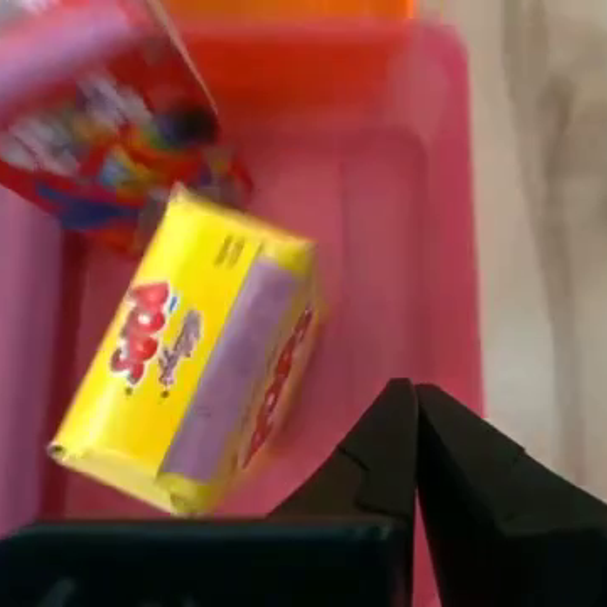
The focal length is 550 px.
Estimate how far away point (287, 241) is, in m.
0.138
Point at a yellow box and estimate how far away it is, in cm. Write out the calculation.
Location: (177, 412)
Edge pixels: (135, 496), (267, 227)
Size in the image = sqrt((267 - 135)^2 + (496 - 227)^2) = 300 px
True size: about 7.1 cm
Distance from the camera = focal length * true size / size in the image = 550 * 7.1 / 300 = 13.0 cm
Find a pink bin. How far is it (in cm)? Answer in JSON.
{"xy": [349, 135], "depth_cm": 27.5}
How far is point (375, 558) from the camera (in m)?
0.036
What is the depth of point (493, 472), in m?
0.069
